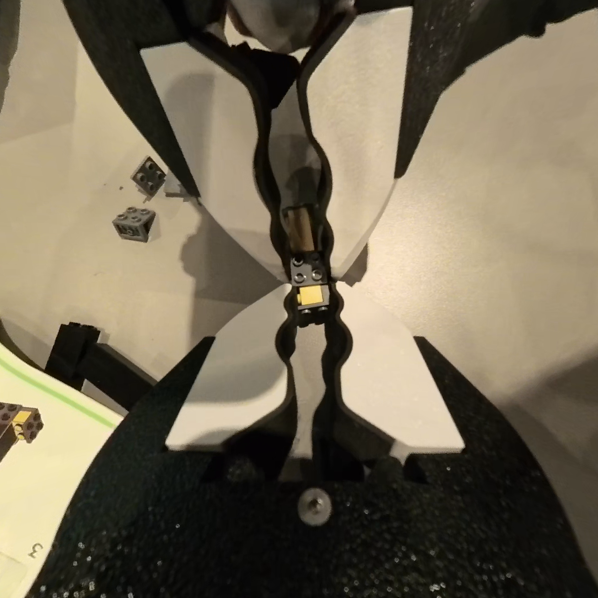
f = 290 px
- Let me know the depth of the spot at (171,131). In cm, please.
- About 8.9 centimetres.
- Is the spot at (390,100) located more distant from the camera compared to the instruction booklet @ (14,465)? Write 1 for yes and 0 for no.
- 0
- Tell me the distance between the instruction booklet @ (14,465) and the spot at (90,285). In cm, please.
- About 9.0 centimetres.
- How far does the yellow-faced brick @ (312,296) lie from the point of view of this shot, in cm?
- About 13.1 centimetres.
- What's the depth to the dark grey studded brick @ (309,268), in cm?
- About 13.2 centimetres.
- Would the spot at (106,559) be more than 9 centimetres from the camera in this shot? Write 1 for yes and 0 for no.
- 0
